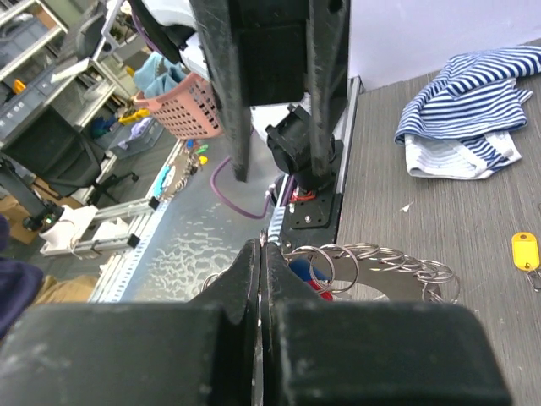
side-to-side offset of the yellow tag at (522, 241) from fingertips Right: 291 mm.
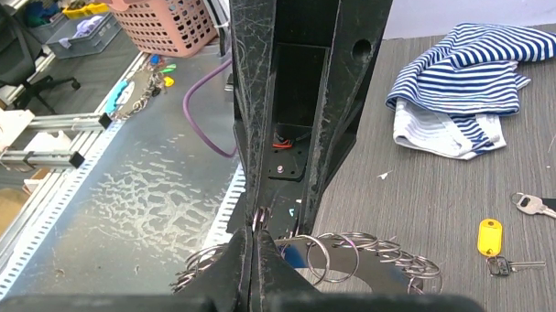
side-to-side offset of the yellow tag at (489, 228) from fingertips Right: 267 mm.
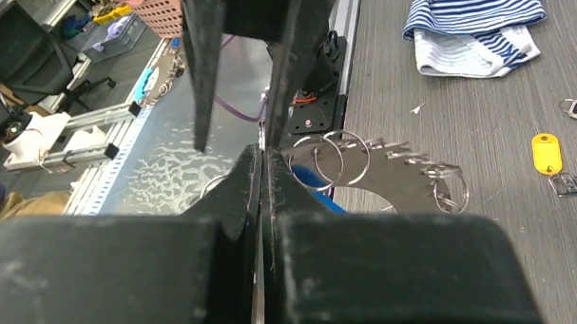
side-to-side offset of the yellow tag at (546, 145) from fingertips Right: 286 mm.
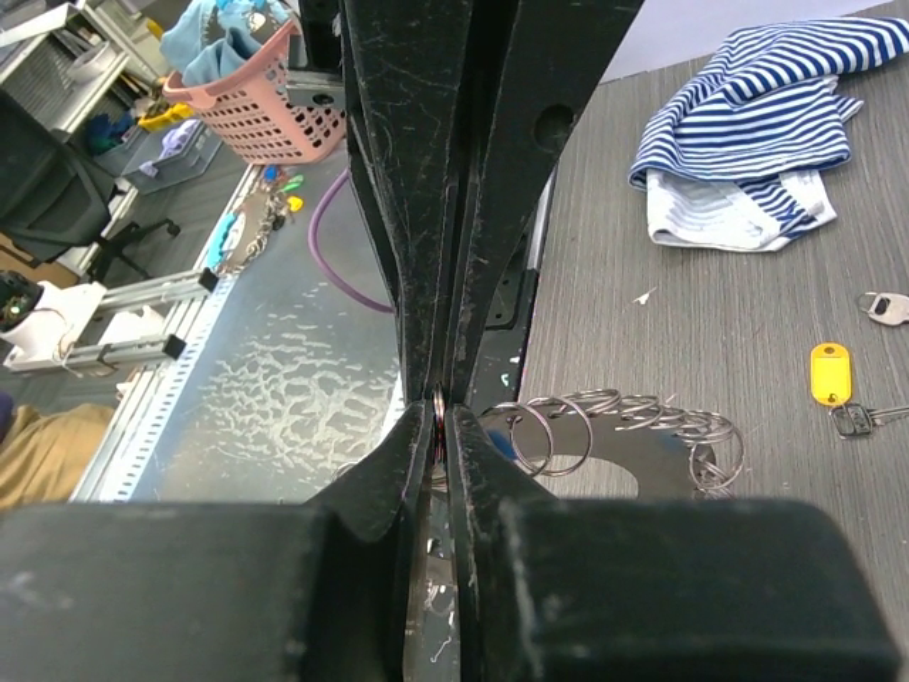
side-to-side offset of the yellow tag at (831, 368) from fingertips Right: 264 mm.
